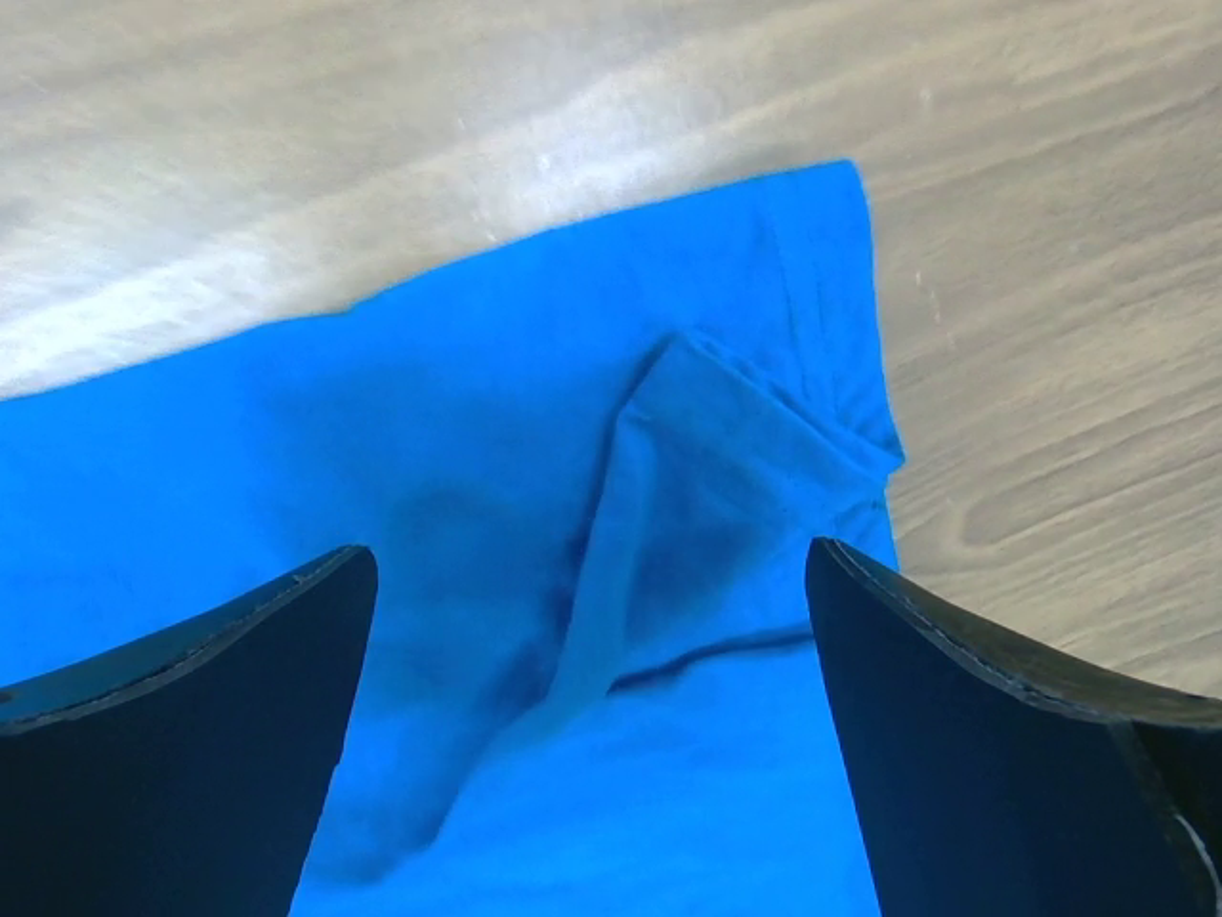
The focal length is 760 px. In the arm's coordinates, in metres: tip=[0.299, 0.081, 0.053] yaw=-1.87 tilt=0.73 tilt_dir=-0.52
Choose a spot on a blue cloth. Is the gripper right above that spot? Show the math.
Blue cloth: pixel (592, 434)
Going straight down, the gripper lands at: (571, 529)
Gap right in the picture ≈ 0.006 m
Gap up in the picture ≈ 0.022 m
Picture right, in the arm's axes = (cos(yaw), sin(yaw)) = (cos(-1.87), sin(-1.87)) = (-0.295, -0.956)
Picture up, in the arm's axes = (-sin(yaw), cos(yaw)) = (0.956, -0.295)
Move = gap right × picture right + gap up × picture up = 0.006 × (-0.295, -0.956) + 0.022 × (0.956, -0.295) = (0.019, -0.012) m
New position = tip + move = (0.299, 0.081) + (0.019, -0.012) = (0.318, 0.069) m
Length of the move = √(0.019² + (-0.012)²) = 0.022 m
Lined up (within 0.02 m)? 0.022 ≥ 0.02, so no
